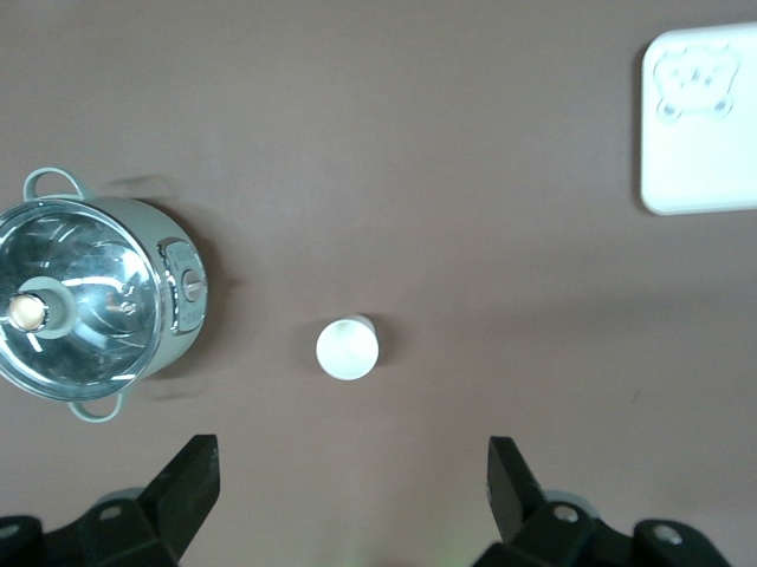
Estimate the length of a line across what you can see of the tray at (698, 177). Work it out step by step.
Real span ≈ 22.8 cm
Edges: (697, 28), (697, 213)
Span in pixels = 213 − 28 = 185 px
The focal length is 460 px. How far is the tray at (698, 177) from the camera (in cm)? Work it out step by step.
Distance = focal length × real span / span in pixels = 460 × 22.8 / 185 = 56.7 cm
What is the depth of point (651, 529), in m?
0.10
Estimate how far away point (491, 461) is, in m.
0.15
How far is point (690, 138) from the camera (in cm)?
58.8
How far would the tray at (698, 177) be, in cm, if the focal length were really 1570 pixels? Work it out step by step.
Distance = focal length × real span / span in pixels = 1570 × 22.8 / 185 = 193.5 cm
